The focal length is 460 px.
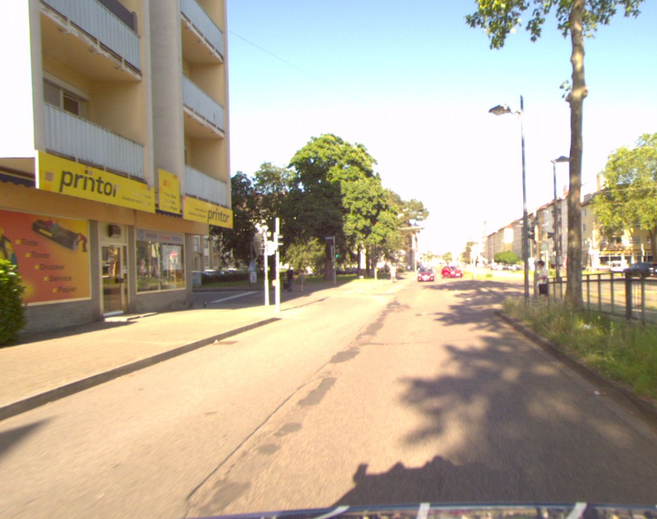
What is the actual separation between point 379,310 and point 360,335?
19.8 feet

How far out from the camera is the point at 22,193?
40.0 feet

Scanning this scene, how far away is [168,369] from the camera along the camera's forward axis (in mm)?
8825

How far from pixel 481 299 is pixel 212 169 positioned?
1273 centimetres

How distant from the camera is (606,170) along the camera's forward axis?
2641 inches

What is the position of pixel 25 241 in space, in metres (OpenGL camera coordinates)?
(-6.76, 0.38, -12.58)

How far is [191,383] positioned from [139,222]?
10.1m

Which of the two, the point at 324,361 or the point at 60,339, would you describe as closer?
the point at 324,361

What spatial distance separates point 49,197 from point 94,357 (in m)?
3.54

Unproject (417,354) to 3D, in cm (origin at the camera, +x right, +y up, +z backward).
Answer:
(177, -179, -849)

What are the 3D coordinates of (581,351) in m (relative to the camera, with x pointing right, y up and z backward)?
(3.77, -1.37, -6.16)

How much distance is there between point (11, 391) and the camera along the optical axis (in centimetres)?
719

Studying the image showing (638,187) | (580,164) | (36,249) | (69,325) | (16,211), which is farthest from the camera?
(638,187)

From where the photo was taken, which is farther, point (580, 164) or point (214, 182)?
point (214, 182)

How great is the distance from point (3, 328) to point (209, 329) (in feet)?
13.5

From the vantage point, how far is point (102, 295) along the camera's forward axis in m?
15.1

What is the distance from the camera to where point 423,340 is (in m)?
9.98

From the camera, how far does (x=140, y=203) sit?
1391 centimetres

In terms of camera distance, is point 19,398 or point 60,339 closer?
point 19,398

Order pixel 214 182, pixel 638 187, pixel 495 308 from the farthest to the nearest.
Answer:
1. pixel 638 187
2. pixel 214 182
3. pixel 495 308

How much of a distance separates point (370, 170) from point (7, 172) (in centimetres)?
3373

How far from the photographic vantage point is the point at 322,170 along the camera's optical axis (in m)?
43.1

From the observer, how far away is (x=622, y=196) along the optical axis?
6564cm
